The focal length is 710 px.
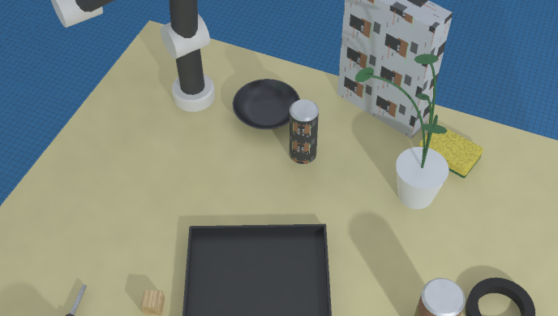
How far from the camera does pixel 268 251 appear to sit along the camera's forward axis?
1.25 metres

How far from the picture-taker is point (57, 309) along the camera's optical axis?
1.19 meters

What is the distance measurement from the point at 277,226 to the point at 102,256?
1.025 feet

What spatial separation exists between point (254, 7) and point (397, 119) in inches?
61.64

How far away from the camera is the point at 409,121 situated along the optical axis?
138.2 centimetres

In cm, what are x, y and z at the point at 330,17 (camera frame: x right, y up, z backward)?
(20.3, 55.3, -280.2)

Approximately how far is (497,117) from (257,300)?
1.55 m

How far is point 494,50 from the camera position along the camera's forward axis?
267.9 centimetres

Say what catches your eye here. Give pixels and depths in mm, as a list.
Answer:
- can (303, 131): 1293 mm
- box (390, 49): 1291 mm
- cube (152, 302): 1163 mm

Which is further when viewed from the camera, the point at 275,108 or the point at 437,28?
the point at 275,108

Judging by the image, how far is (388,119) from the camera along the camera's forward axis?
4.662 feet

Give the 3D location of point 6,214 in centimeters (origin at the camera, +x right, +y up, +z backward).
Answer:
(-49.9, -10.3, -131.0)

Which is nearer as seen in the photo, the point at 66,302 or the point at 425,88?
the point at 66,302

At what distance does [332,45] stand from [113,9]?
886mm

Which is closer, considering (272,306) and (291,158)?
(272,306)

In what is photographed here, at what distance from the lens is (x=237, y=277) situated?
1.22 metres

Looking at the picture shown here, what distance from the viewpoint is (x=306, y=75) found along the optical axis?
1524 millimetres

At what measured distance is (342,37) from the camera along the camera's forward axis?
1.36 m
